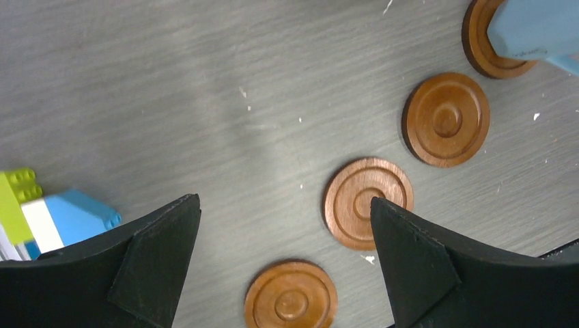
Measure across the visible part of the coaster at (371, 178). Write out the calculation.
Actual size: about 10.7 cm
Opposite edges: (334, 235), (397, 166)
Size in pixels = sqrt((397 - 334)^2 + (235 - 166)^2) = 93 px
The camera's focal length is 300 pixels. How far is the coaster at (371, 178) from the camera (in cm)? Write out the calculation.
Distance = focal length * actual size / size in pixels = 300 * 10.7 / 93 = 34.5 cm
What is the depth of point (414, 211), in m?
0.361
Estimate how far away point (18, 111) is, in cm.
27.2
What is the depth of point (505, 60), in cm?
34.3
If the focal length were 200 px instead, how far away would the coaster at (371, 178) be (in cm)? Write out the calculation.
Distance = focal length * actual size / size in pixels = 200 * 10.7 / 93 = 23.0 cm
